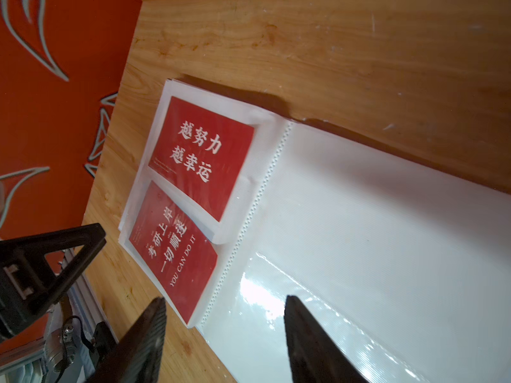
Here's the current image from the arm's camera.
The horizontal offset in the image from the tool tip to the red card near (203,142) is 2.9 cm left.
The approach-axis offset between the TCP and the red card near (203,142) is 18.2 cm.
